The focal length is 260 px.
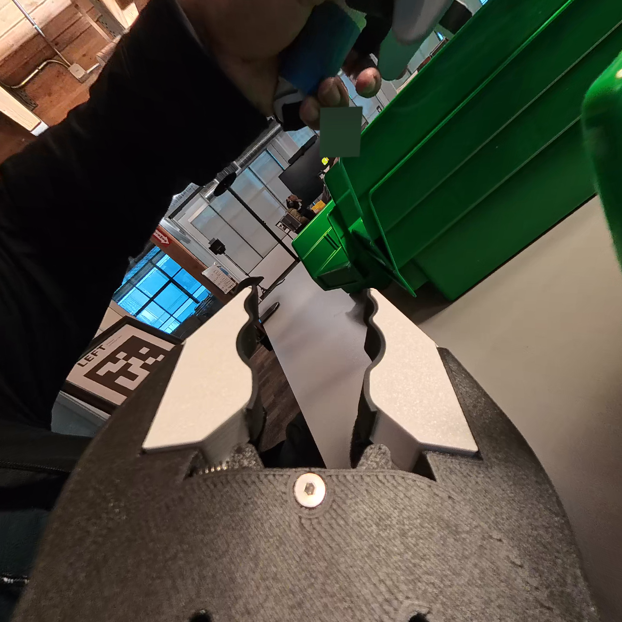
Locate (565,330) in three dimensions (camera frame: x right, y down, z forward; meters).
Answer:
(0.119, 0.009, 0.122)

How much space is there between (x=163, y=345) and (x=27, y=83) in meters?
3.42

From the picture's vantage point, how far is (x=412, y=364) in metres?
0.09

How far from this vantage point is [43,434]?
9.35 inches

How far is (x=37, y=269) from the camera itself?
25.2 cm

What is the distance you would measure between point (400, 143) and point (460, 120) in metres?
0.03

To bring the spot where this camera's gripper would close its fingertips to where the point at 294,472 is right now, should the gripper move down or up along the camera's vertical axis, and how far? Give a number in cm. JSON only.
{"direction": "down", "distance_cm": 4.7}

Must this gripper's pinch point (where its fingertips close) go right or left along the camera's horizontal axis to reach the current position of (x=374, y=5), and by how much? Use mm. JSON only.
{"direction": "right", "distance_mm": 36}

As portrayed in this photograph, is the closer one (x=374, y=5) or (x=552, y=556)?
(x=552, y=556)

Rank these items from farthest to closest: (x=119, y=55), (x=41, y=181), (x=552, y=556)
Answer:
(x=41, y=181)
(x=119, y=55)
(x=552, y=556)

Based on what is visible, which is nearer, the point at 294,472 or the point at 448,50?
the point at 294,472

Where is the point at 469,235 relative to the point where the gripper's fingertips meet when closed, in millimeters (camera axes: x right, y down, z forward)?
(106, -35, 19)

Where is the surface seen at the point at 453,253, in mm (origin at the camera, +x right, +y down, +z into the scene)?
(97, -39, 177)

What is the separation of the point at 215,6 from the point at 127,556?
9.85 inches

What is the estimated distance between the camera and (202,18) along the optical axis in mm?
166

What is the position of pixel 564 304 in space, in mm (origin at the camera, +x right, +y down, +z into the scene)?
(128, -4, 132)

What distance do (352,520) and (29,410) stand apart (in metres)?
0.36

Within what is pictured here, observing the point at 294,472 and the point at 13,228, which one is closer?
the point at 294,472

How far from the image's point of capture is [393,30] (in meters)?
0.14

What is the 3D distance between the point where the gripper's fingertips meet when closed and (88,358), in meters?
0.78

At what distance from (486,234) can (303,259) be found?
0.742 ft

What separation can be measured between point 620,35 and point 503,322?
0.15 meters

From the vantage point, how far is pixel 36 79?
7.768 feet

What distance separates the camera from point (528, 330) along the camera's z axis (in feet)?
0.44

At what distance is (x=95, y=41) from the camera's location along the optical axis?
7.935 feet

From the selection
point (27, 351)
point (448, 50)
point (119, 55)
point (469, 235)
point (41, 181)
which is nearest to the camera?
point (448, 50)

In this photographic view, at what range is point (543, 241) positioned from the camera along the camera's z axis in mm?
171
